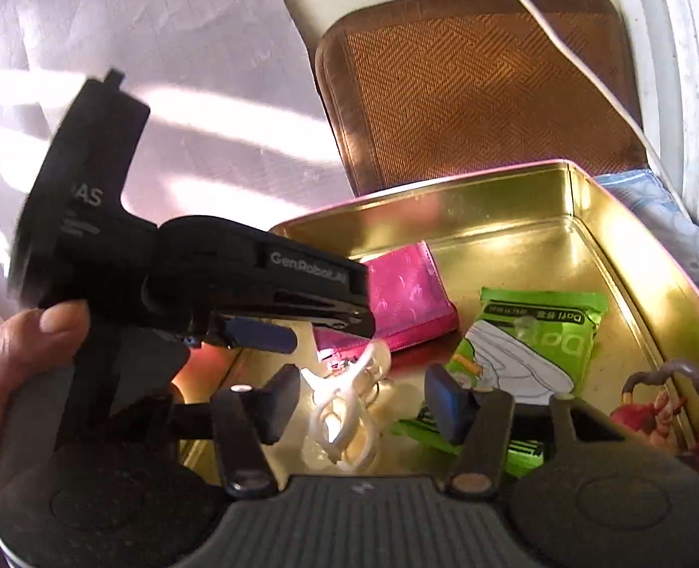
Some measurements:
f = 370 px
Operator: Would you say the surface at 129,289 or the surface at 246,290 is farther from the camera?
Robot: surface at 246,290
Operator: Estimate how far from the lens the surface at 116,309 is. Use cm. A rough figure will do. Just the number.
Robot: 10
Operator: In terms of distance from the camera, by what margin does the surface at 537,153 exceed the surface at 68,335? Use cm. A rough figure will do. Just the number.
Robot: 26
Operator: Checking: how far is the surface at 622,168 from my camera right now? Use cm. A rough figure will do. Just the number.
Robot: 34
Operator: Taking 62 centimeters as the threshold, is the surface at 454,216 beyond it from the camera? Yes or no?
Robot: no
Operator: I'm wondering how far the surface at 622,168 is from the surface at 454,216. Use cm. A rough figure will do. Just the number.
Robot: 24
